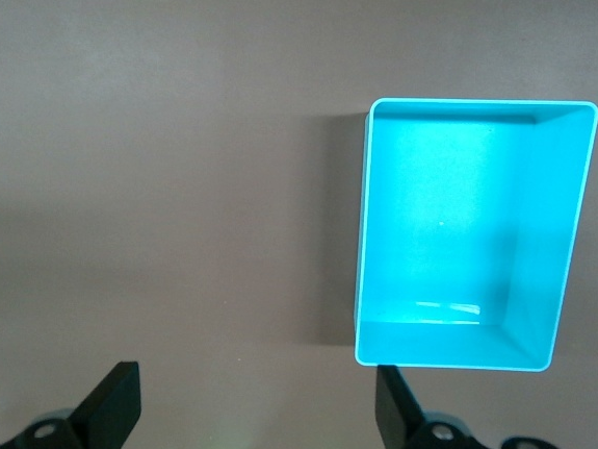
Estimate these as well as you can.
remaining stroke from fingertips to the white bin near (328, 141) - not found
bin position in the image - (364, 235)
